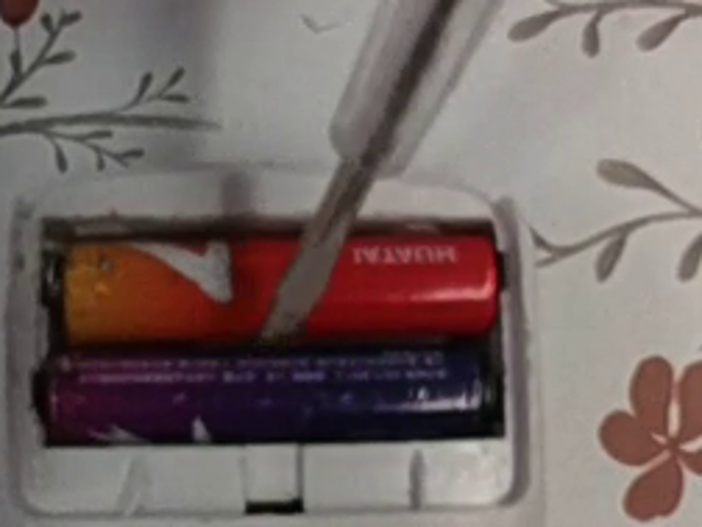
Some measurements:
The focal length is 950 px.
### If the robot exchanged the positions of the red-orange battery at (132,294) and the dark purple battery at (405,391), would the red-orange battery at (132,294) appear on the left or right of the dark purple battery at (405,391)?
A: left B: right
B: right

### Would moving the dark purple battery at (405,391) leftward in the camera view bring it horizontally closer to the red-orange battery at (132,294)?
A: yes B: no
A: yes

